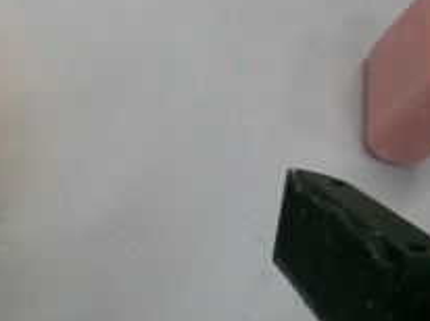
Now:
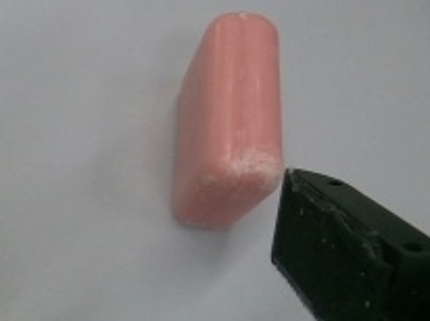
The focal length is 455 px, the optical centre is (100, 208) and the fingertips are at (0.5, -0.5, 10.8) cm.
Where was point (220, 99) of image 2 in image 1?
out of view
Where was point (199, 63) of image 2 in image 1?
[413, 16]
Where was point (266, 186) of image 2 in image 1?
out of view
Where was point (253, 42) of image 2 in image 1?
out of view
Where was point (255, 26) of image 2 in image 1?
out of view
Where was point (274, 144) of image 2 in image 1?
out of view
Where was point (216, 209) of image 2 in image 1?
[428, 129]
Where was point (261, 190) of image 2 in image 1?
out of view
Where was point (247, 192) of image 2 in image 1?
out of view
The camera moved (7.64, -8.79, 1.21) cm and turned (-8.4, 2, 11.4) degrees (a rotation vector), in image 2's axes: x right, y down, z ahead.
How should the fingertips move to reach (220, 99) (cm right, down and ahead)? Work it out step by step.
Same point in image 1: out of view, so can't triangulate
Estimated depth ≈ 16.7 cm
Right of the camera = (x - centre x) · depth / focal length = (220 - 100) · 16.7 / 455 = 4.4 cm
Down from the camera = (y - centre y) · depth / focal length = (99 - 208) · 16.7 / 455 = -4.0 cm
From the fingertips = (right, down, depth) - fingertips = (4.4, -4.0, 16.7) - (0.5, -0.5, 10.8) = (3.9, -3.5, 5.9) cm
Is that point where the fingertips would close? no
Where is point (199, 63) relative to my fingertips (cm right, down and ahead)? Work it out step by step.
Same point in image 1: (413, 16)
Lens distortion: small
Corrected for the turn = (413, 16) rotated by (8.4, -2, -11.4) degrees = (363, -125)
Disparity in y = -125 - 63 = -188 px
Pixels from centre = -125 - 208 = -333 px
Depth = (focal length · move down - pixels from centre · move ahead) / disparity = (455 · (-8.79) - (-333) · 1.21) / (-188) = (-3999.45 - (-402.93)) / (-188) = -3596.52 / (-188) = 19.1 cm
Right of the camera = (x - centre x) · depth / focal length = (199 - 100) · 19.1 / 455 = 4.2 cm
Down from the camera = (y - centre y) · depth / focal length = (63 - 208) · 19.1 / 455 = -6.1 cm
From the fingertips = (right, down, depth) - fingertips = (4.2, -6.1, 19.1) - (0.5, -0.5, 10.8) = (3.7, -5.6, 8.3) cm
Is that point where the fingertips would close? no
